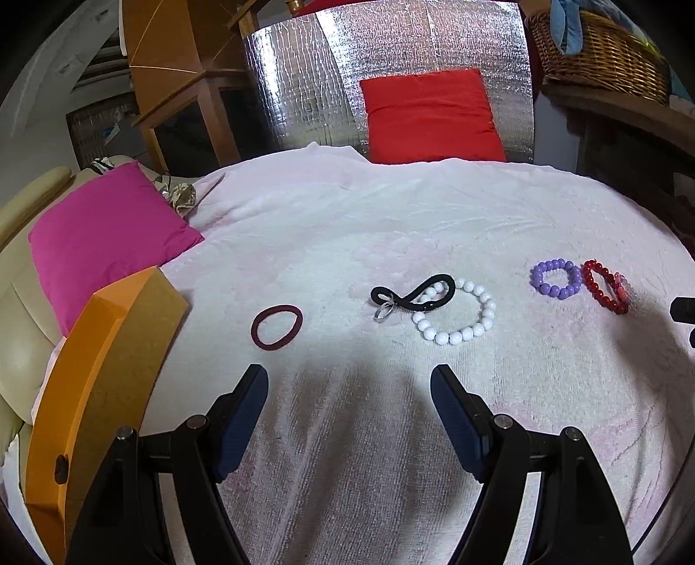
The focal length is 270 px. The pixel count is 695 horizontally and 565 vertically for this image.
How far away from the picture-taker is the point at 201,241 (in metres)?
0.484

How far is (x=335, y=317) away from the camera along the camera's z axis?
22.3cm

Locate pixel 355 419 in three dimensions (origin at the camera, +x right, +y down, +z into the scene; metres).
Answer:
(0.005, 0.073, 0.150)

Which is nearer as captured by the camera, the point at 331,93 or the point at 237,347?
the point at 237,347

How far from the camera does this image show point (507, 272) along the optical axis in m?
0.210

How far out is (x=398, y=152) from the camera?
63.4cm

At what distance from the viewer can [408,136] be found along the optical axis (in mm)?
625

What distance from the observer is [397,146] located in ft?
2.086

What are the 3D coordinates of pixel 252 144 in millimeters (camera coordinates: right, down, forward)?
(-356, -580, 835)

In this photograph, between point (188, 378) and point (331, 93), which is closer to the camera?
point (188, 378)

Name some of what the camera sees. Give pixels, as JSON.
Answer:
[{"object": "red bead bracelet", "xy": [604, 292]}, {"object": "orange box", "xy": [100, 383]}, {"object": "purple bead bracelet", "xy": [555, 278]}, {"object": "black hair tie", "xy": [413, 294]}, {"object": "maroon hair tie", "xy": [276, 326]}, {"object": "small silver ring", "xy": [383, 312]}]

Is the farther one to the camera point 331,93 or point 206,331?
point 331,93

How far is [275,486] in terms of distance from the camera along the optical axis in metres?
0.124

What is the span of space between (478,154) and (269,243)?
0.602 metres

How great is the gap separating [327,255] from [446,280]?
140 millimetres

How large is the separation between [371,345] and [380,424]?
62 mm

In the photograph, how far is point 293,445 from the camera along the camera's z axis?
0.143 metres

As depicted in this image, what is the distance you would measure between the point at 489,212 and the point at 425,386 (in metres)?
0.257
